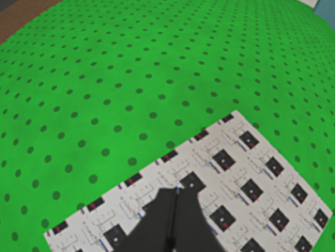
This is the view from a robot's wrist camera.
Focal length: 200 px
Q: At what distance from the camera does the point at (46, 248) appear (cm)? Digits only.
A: 15.6
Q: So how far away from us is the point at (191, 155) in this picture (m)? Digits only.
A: 0.229
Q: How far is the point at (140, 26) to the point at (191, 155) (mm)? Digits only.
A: 322
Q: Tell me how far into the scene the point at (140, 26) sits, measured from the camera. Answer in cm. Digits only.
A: 40.2
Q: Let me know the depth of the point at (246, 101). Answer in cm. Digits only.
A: 28.7
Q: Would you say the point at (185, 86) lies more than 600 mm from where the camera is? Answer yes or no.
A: no
